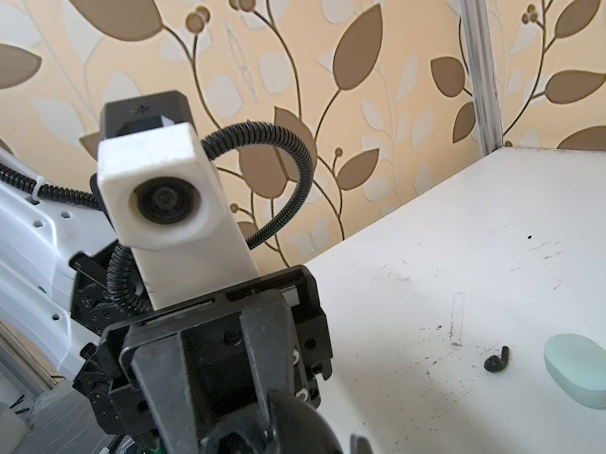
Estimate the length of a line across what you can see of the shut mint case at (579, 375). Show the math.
Real size ≈ 4.6 cm
Edges: (566, 393), (601, 347)
Apparent size = √((601 - 566)² + (393 - 347)²) = 58 px
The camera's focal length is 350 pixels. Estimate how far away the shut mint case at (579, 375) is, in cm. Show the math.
Depth = focal length × real size / apparent size = 350 × 4.6 / 58 = 27.8 cm
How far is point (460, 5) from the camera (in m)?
0.705
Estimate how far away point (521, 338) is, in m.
0.351
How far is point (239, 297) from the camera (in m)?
0.175
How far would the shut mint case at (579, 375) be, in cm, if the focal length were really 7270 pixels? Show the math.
Depth = focal length × real size / apparent size = 7270 × 4.6 / 58 = 576.6 cm
